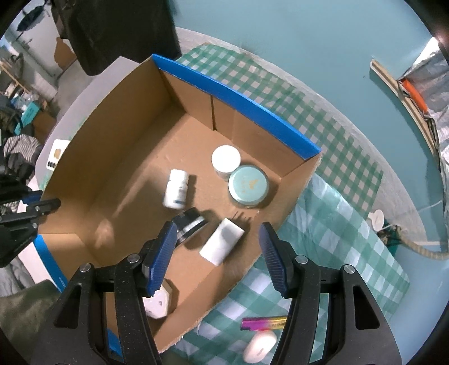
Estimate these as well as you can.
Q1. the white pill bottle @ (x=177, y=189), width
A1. About 2.7 centimetres across.

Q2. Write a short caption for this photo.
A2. A robot gripper reaches over an open cardboard box holding a few small containers on a green checked cloth.

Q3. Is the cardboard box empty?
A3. No, it holds several items.

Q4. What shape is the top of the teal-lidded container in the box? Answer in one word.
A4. Round

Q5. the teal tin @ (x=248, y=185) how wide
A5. 4.2 centimetres wide.

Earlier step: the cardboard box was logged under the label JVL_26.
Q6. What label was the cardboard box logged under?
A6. The cardboard box was logged under the label JVL_26.

